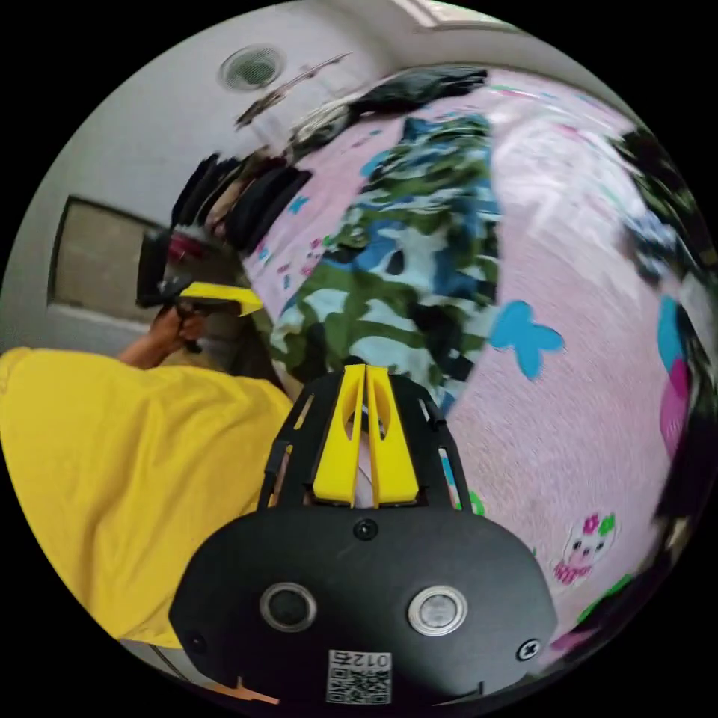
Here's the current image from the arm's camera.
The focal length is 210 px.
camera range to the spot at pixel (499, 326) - 21cm
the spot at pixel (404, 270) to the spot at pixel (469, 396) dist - 18cm
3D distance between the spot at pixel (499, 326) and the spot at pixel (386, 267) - 16cm
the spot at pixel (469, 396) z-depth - 22cm
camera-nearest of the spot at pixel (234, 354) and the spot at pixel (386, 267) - the spot at pixel (386, 267)
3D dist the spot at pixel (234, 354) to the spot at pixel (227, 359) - 9cm
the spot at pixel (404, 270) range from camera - 25cm
